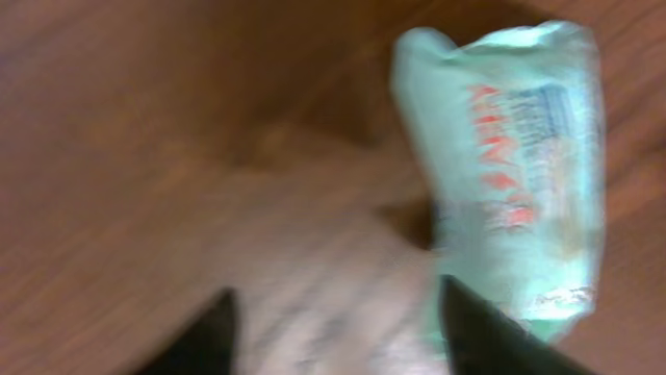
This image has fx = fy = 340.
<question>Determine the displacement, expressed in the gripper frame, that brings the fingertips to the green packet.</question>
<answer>Right by 5.2 cm / up by 5.3 cm / forward by 3.5 cm.</answer>
